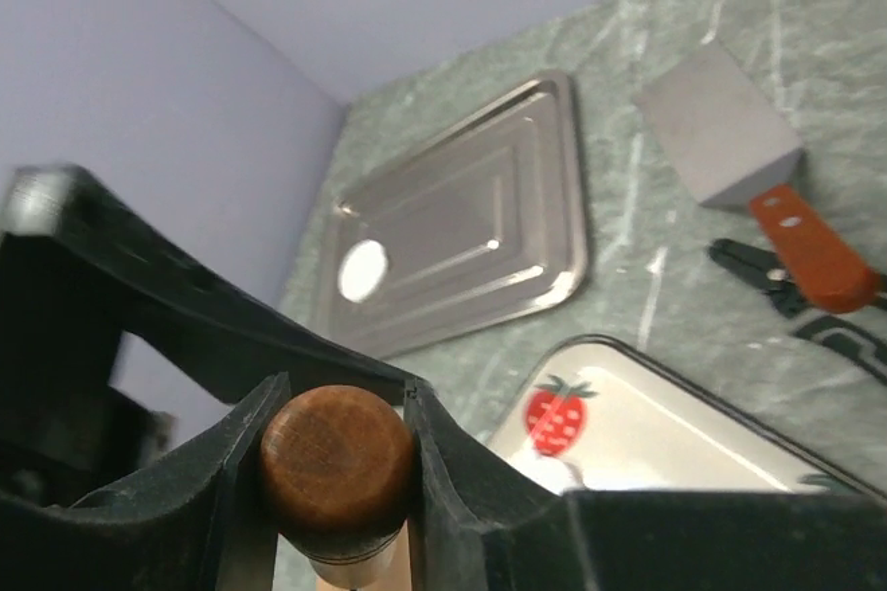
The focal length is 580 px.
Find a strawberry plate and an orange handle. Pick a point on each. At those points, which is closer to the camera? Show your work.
Strawberry plate: pixel (613, 426), depth: about 39.8 cm
Orange handle: pixel (835, 278), depth: about 25.7 cm
Comparison: 25.7 < 39.8
Closer to the camera: orange handle
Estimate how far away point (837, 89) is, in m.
0.376
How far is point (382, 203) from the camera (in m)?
0.704
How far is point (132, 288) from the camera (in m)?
0.144
